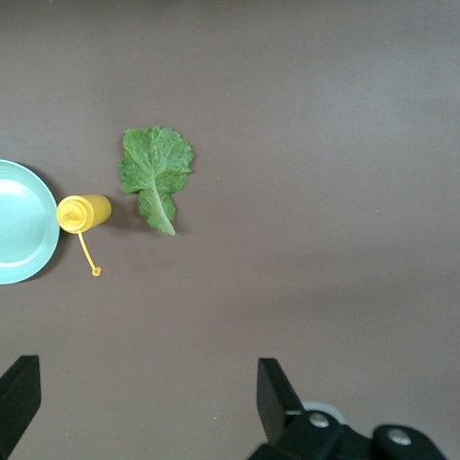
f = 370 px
In the gripper's camera frame, the direction toward the leaf at pixel (153, 167) is up.
The fingertips would draw level with the leaf at pixel (153, 167) after a forward move of 427 mm.
